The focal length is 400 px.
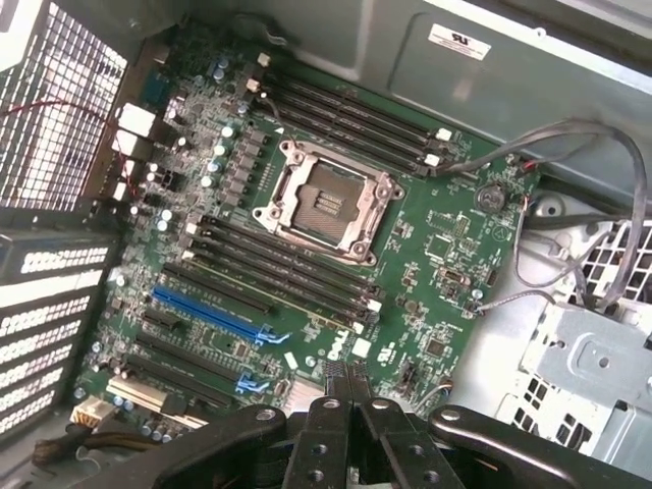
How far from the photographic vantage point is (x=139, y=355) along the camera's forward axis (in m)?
0.33

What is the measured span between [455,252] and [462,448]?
23.3 centimetres

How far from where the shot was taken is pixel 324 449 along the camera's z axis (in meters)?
0.08

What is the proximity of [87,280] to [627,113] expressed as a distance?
35.6 centimetres

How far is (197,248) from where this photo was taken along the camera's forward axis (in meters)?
0.31

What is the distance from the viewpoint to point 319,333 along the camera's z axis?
12.57 inches

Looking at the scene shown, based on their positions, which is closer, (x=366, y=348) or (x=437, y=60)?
(x=437, y=60)

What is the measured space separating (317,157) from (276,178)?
0.117 feet

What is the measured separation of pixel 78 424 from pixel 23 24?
25.8cm

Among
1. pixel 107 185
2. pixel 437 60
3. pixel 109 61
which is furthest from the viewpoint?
pixel 107 185

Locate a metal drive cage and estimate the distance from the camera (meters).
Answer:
(591, 358), 0.234 meters

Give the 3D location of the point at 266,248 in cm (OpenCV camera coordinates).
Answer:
(-4.6, -0.1, 31.6)

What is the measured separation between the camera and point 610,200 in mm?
324

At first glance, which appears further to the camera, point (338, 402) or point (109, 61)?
point (109, 61)

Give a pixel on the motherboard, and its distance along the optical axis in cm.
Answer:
[438,255], 31.3 cm

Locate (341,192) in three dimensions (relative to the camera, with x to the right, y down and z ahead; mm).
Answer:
(13, -44, 310)

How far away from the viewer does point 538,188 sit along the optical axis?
1.061 ft

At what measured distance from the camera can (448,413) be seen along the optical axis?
0.10 m

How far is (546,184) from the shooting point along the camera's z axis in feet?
1.06
